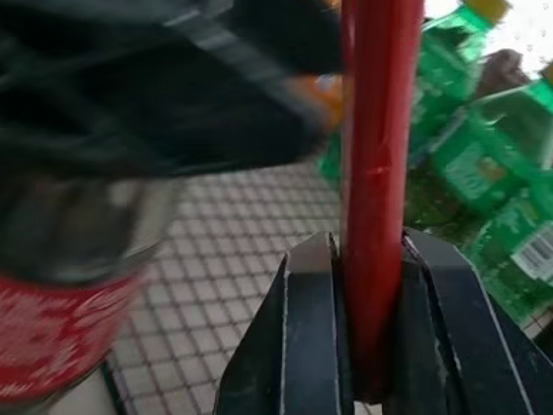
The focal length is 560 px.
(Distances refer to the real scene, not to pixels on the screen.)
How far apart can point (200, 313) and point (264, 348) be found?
195mm

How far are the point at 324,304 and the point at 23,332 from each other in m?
0.074

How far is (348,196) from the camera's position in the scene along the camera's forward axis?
0.070 m

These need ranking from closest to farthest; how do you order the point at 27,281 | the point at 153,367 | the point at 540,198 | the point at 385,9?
the point at 385,9
the point at 27,281
the point at 153,367
the point at 540,198

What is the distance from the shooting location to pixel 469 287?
0.073m

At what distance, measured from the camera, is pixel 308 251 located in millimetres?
84

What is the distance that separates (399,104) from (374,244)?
0.057ft

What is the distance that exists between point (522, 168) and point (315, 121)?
28.9 centimetres

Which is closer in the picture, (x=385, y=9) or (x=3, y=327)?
(x=385, y=9)

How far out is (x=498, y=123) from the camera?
1.064 ft

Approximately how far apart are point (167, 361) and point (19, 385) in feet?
0.359

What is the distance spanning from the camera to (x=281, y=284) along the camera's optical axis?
7.6 cm

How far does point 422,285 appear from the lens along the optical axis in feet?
0.240

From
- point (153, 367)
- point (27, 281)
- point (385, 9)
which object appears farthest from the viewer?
point (153, 367)

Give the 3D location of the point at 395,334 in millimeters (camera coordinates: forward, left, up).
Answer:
(73, -15, -16)

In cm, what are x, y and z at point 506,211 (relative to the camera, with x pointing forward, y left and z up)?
(32.0, -13.4, -0.2)

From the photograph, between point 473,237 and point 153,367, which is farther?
point 473,237

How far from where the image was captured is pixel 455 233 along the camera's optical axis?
0.355m

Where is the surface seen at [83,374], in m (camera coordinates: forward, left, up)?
(0.137, 0.046, -0.040)

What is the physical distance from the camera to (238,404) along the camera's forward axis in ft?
0.206

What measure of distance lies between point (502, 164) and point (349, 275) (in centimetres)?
27.9

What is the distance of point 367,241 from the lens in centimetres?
7.0
